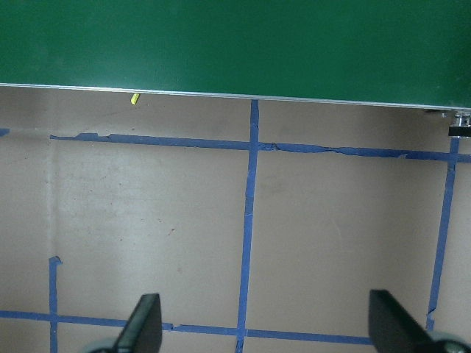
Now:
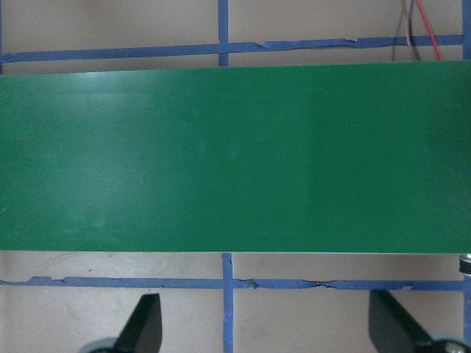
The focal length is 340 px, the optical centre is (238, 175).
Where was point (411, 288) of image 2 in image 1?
[406, 156]
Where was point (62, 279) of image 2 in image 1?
[108, 136]
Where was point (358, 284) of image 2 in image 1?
[363, 151]
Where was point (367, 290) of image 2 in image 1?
[369, 156]
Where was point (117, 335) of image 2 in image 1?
[154, 187]
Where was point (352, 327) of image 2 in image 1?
[355, 187]
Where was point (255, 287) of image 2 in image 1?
[276, 149]
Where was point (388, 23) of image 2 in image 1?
out of view
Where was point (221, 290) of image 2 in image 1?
[247, 151]
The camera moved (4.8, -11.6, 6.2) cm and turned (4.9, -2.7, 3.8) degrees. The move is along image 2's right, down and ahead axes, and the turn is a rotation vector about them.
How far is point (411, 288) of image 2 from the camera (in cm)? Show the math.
Match in image 1: (406, 156)
Lens distortion: small
Corrected for the turn = (406, 156) rotated by (-4.9, 2.7, -3.8) degrees = (425, 173)
Parallax in y = 173 − 288 = -115 px
Pixels from centre = 173 − 175 = -2 px
Depth = (focal length × move down − pixels from centre × move ahead) / parallax = (340 × (-11.6) − (-2) × 6.2) / (-115) = (-3944 − (-12.4)) / (-115) = -3931.6 / (-115) = 34.2 cm
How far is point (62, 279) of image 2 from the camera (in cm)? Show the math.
Match in image 1: (108, 136)
Lens distortion: small
Corrected for the turn = (108, 136) rotated by (-4.9, 2.7, -3.8) degrees = (125, 174)
Parallax in y = 174 − 279 = -105 px
Pixels from centre = 174 − 175 = -1 px
Depth = (focal length × move down − pixels from centre × move ahead) / parallax = (340 × (-11.6) − (-1) × 6.2) / (-105) = (-3944 − (-6.2)) / (-105) = -3937.8 / (-105) = 37.5 cm
